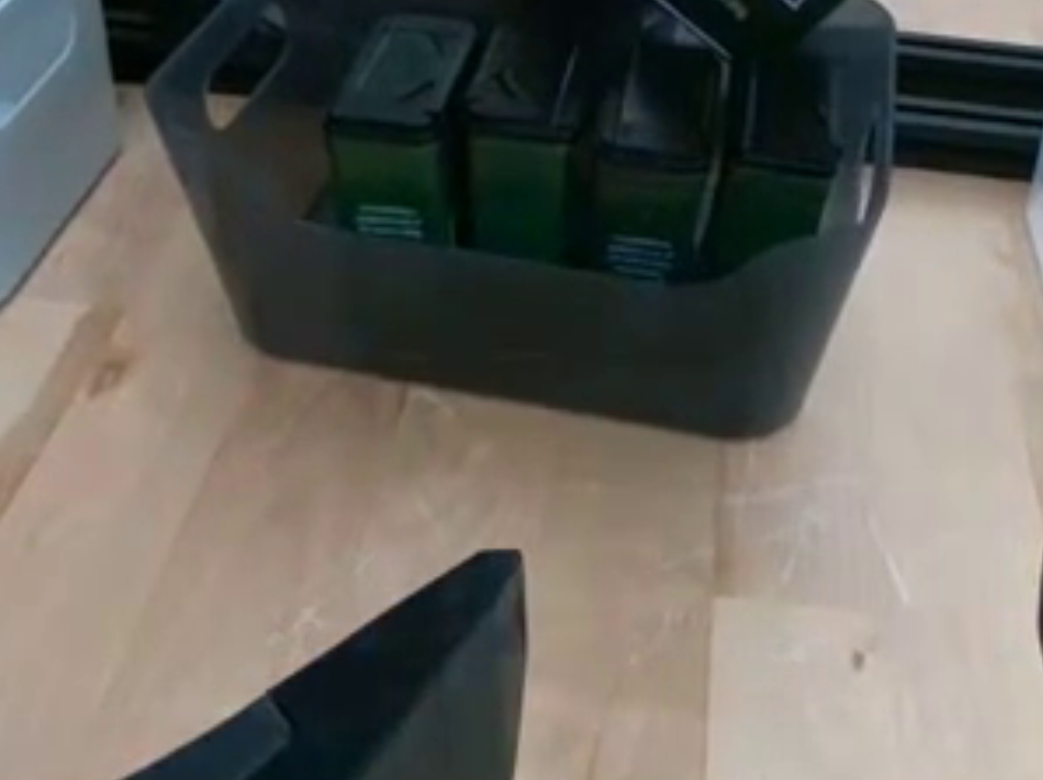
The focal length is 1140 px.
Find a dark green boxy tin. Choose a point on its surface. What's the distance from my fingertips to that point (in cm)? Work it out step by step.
Where the fingertips would meet: at (772, 593), depth ≈ 10.9 cm
Dark green boxy tin: at (390, 120), depth ≈ 28.2 cm
Ahead = object depth − fingertip depth = 28.2 − 10.9 = 17.3 cm
Right of the fingertips ≈ -7.8 cm
Down from the fingertips ≈ -8.8 cm
Straight-line distance = √(ahead² + right² + down²) = √(17.3² + (-7.8)² + (-8.8)²) = 20.9 cm
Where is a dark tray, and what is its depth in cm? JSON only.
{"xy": [694, 358], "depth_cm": 30.9}
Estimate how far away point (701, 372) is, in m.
0.312
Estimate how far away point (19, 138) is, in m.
0.336
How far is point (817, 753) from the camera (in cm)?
26.6
